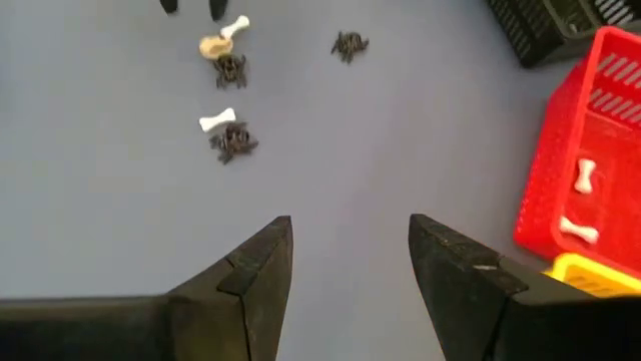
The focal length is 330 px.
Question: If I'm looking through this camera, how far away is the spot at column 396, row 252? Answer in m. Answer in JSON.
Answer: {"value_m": 0.212}

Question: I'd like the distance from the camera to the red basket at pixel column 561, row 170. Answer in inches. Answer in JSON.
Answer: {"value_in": 7.1}

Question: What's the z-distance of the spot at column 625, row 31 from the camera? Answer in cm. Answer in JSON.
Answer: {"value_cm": 20.5}

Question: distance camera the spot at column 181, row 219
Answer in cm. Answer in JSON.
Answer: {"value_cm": 21.3}

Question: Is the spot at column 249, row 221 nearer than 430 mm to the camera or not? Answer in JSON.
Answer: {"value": true}

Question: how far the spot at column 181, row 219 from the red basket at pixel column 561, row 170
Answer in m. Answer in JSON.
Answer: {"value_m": 0.229}

